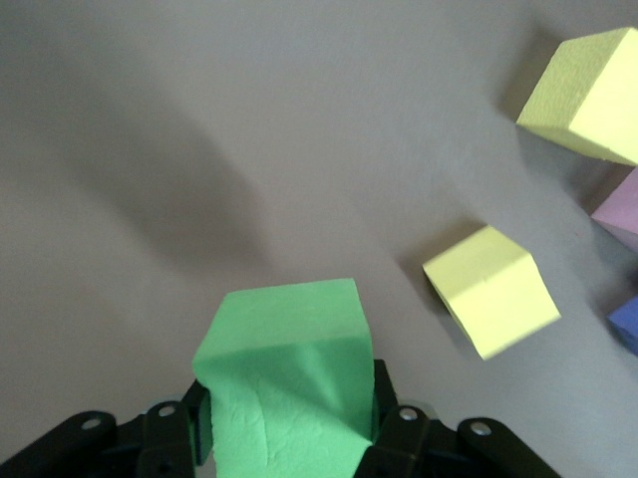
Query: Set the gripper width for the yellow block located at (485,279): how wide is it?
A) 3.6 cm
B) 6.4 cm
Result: B) 6.4 cm
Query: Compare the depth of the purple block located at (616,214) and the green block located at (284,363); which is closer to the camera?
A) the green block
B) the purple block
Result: A) the green block
